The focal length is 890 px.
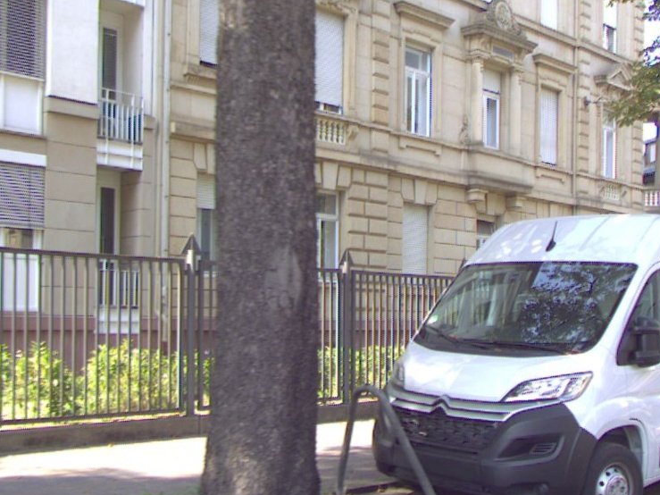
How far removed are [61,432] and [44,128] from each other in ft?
25.7

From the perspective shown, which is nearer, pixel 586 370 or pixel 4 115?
pixel 586 370

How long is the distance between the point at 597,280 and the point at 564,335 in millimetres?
1584

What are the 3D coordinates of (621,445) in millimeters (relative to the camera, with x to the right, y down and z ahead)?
(2137, 1400, 6500)

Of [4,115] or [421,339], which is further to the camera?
[4,115]

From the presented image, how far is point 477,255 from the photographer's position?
27.0ft

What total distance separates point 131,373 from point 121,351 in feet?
0.89

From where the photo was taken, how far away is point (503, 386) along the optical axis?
21.2ft

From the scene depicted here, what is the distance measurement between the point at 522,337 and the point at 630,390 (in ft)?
2.87

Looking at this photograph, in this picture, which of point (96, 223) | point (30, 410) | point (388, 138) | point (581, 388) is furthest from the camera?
point (388, 138)

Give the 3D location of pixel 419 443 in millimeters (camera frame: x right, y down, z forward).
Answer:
(681, 1437, 6687)

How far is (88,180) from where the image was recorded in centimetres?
1576

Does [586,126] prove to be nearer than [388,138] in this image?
No

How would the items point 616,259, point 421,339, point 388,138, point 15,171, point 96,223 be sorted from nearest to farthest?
point 616,259 → point 421,339 → point 15,171 → point 96,223 → point 388,138

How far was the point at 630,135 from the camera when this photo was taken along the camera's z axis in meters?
29.4

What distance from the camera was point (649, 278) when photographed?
22.9ft

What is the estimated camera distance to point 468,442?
21.1ft

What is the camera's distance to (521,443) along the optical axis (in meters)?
6.31

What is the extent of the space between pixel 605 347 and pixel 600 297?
57 cm

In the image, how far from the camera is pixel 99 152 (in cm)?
1601

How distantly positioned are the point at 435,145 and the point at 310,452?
1464 cm

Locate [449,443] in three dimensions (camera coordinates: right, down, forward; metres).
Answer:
(0.91, 1.43, 6.66)

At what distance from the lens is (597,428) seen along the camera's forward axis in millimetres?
6320
